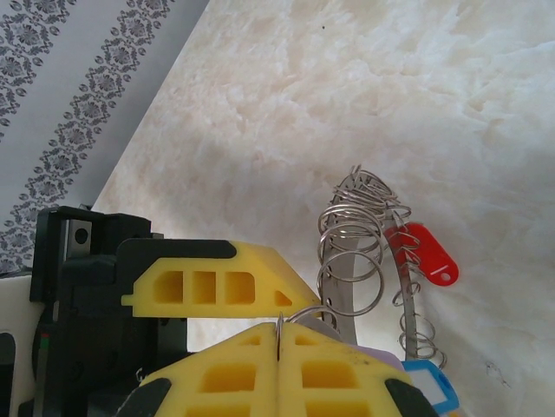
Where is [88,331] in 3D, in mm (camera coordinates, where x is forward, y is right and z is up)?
(122, -68, -43)

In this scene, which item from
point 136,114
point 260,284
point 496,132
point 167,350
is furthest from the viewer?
point 136,114

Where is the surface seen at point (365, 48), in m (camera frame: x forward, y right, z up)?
(0.350, 0.091, 0.169)

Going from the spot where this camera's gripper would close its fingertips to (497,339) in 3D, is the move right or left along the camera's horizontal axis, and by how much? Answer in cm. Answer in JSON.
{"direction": "right", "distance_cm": 13.2}

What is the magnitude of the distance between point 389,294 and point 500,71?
0.19m

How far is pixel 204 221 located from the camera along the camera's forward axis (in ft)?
1.40

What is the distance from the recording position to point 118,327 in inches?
5.23

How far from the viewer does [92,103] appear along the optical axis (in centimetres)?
65.1

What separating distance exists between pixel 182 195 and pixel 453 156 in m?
0.35

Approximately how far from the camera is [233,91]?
483 mm

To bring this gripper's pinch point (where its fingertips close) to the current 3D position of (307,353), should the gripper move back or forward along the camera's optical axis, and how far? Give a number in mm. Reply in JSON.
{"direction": "back", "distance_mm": 21}

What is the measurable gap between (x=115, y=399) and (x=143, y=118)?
0.63 meters

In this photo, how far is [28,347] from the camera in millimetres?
130

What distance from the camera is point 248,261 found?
111mm

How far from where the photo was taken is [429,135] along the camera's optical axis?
0.900ft

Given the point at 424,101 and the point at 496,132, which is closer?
the point at 496,132

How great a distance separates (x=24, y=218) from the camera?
65.7cm

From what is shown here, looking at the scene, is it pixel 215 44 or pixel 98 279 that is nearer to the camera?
pixel 98 279

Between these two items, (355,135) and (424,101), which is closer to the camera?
(424,101)

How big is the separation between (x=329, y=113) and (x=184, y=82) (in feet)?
1.14

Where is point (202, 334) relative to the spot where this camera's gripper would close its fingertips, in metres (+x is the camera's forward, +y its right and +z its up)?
(0.268, -0.081, -0.095)

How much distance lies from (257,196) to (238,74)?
8.48 inches

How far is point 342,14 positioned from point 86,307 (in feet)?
1.32

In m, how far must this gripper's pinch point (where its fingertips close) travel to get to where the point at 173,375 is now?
0.04

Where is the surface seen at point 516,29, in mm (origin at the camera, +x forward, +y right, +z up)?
(258, 182, 140)

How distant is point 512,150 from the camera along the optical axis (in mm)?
232

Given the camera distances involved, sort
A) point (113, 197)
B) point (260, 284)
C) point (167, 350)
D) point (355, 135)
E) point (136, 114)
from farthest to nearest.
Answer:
point (136, 114), point (113, 197), point (355, 135), point (167, 350), point (260, 284)
